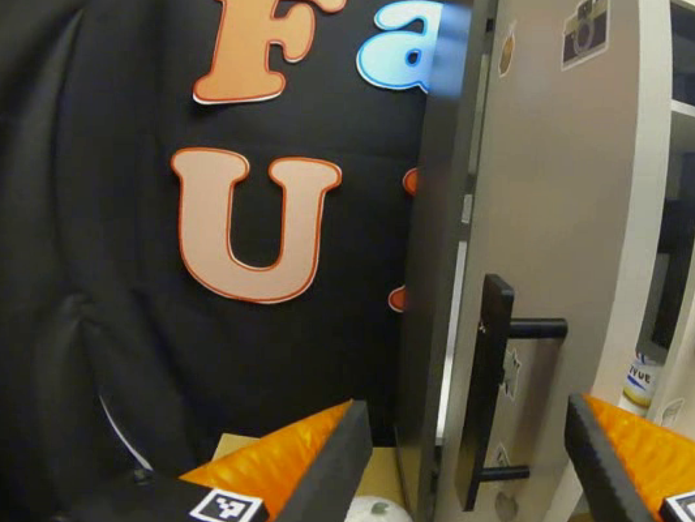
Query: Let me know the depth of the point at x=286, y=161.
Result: 71.7 centimeters
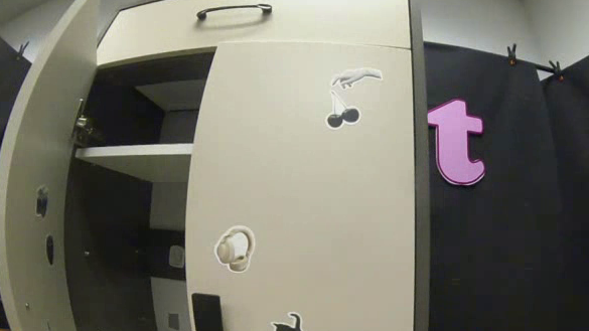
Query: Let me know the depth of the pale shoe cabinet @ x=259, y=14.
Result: 44.5 centimeters
